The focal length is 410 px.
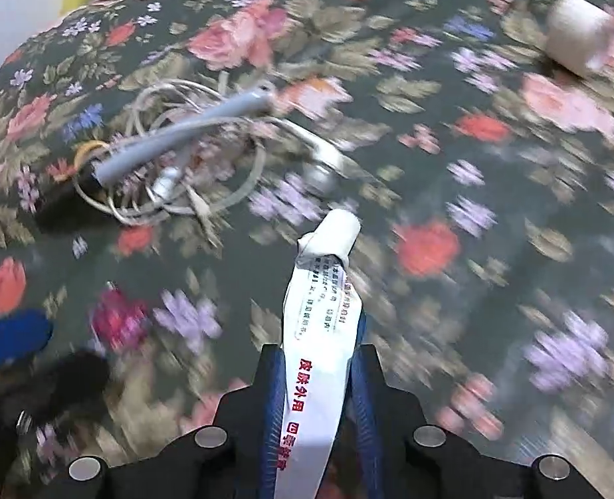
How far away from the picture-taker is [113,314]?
0.522 feet

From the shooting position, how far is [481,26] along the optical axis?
18.8cm

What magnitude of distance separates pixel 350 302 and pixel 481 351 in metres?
0.045

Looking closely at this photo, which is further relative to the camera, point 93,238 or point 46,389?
point 93,238

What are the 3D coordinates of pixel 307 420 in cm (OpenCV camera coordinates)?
(0.0, 5.1, 11.4)

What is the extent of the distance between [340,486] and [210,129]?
0.461 feet

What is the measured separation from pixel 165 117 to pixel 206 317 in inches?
4.30

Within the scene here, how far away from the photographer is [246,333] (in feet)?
0.463

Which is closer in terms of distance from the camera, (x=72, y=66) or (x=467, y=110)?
(x=467, y=110)

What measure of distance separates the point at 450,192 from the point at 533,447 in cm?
9.5

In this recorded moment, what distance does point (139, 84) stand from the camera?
0.618 ft

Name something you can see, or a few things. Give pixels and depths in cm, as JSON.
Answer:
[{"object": "floral bedspread", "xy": [557, 232], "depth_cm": 12.7}, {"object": "flattened white ointment tube", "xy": [321, 331], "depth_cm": 12.6}]

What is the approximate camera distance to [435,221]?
0.468 ft

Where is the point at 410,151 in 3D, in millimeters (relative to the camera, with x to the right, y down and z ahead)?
(42, -40, 160)

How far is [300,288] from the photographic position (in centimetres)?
13.3

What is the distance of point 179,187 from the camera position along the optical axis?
0.176m

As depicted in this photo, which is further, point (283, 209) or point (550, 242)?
point (283, 209)

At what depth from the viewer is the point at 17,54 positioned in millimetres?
265
